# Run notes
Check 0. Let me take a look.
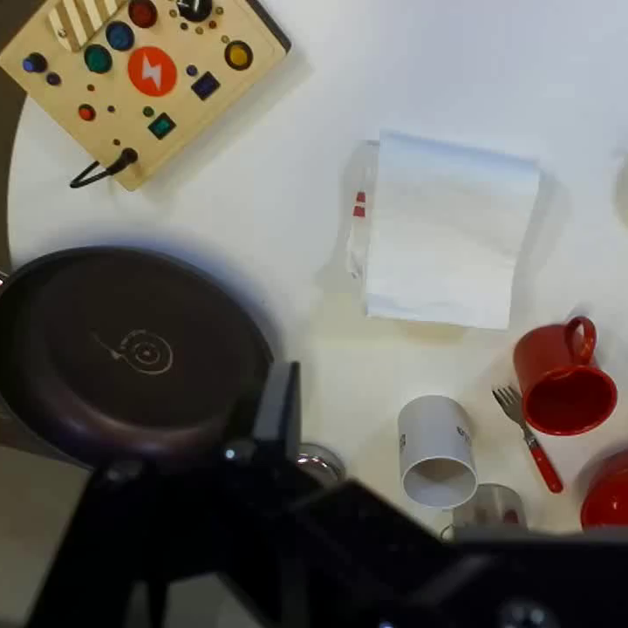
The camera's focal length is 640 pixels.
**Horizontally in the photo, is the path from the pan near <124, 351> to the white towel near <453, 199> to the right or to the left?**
right

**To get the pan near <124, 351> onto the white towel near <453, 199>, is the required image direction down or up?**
up

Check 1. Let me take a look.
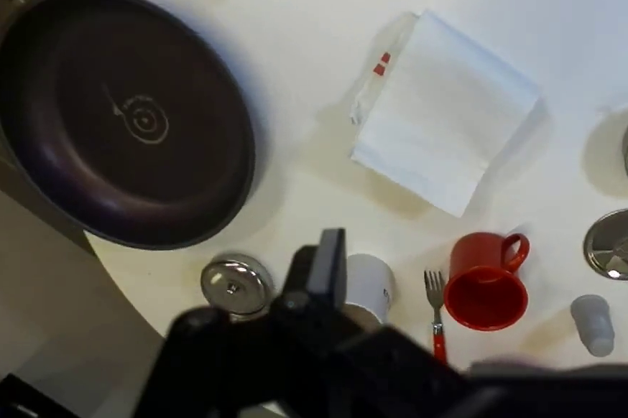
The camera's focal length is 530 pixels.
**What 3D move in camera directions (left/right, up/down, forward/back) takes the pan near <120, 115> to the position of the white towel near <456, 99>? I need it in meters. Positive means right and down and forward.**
[0.395, -0.003, -0.094]

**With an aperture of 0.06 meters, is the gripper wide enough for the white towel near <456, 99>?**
No

